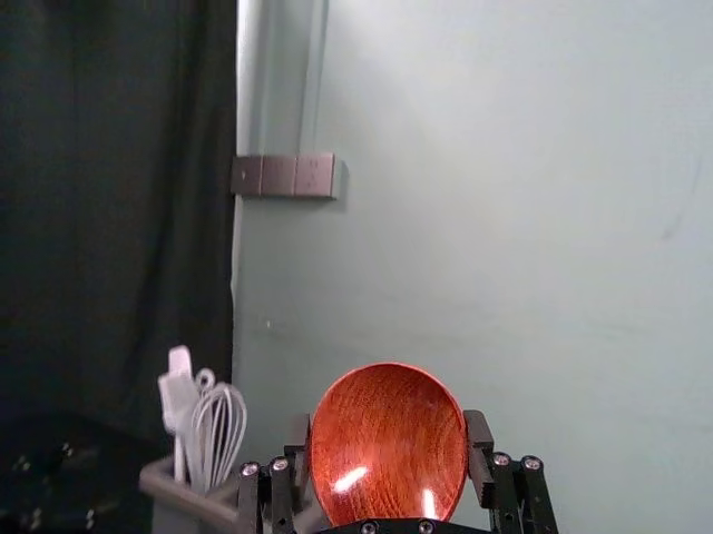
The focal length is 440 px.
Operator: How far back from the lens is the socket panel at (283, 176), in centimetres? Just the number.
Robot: 93.2
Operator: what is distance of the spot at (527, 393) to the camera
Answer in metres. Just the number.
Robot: 0.773
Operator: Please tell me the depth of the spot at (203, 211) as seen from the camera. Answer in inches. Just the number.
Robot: 38.3
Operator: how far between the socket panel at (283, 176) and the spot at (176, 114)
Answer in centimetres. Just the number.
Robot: 25.8
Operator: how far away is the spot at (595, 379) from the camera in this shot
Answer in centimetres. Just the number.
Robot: 72.5
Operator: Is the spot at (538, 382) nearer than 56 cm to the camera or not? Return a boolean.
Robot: false
